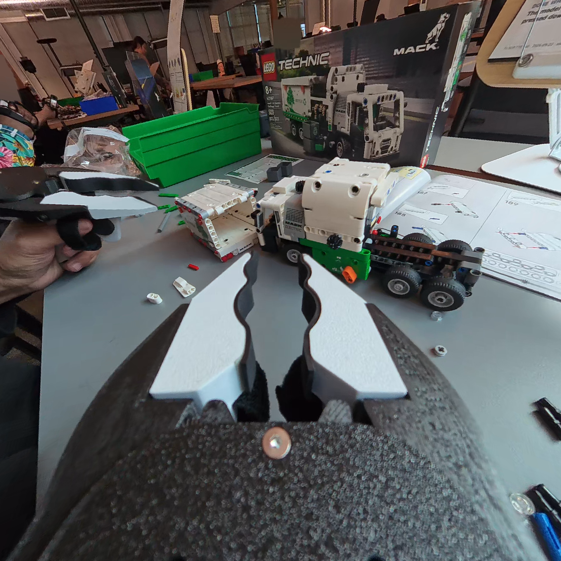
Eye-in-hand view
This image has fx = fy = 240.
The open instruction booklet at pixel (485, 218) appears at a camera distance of 27.6 cm.
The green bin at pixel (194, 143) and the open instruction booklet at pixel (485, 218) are 53.3 cm apart.
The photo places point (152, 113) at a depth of 122.1 cm.
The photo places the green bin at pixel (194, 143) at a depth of 50.7 cm.
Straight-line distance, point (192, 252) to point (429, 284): 27.9 cm.
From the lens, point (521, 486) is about 12.1 cm away.
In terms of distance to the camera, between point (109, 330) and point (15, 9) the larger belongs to point (15, 9).
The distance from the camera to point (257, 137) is 58.2 cm.
